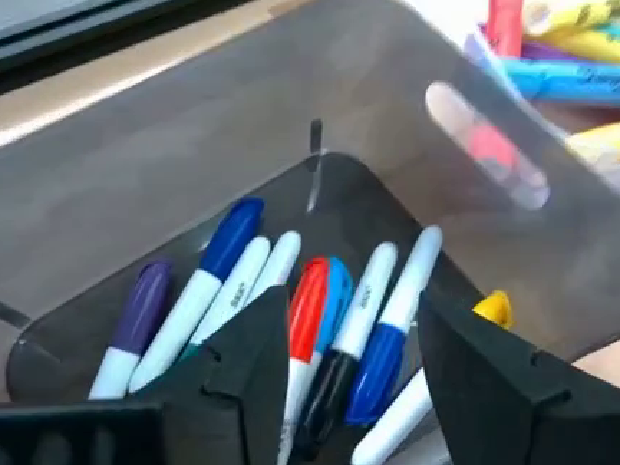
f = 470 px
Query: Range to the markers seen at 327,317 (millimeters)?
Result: 178
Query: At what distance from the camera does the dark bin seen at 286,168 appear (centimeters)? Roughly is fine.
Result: 22
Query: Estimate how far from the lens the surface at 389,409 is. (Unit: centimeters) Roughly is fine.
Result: 17
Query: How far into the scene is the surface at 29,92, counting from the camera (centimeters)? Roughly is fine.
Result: 24
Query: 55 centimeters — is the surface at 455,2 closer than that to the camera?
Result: Yes
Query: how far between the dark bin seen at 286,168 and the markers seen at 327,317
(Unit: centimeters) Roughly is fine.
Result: 8
